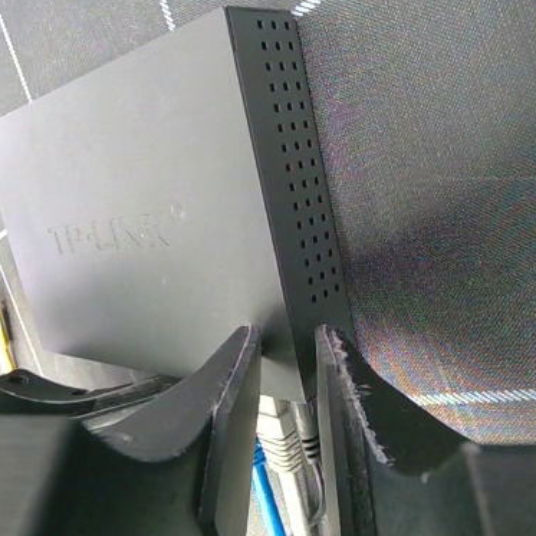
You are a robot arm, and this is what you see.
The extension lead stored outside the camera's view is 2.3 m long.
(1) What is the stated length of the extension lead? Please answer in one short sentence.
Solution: The extension lead is stated to be 2.3 m long.
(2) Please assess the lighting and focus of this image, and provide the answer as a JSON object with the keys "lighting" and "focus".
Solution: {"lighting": "bright, with soft shadows", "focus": "slightly soft"}
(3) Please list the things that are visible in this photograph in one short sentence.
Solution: The photograph shows a grey metal box, gripper jaws, several cables, part of a yellow object and a dark fabric surface with white lines.
(4) Give the distance from the end effector fingertips to the grey plug @ (305, 426).
Solution: 3.6 centimeters.
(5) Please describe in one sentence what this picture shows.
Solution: A dark gripper is positioned at the edge of a grey TP-LINK network device with cables attached, which rests on a dark woven fabric surface with white lines.
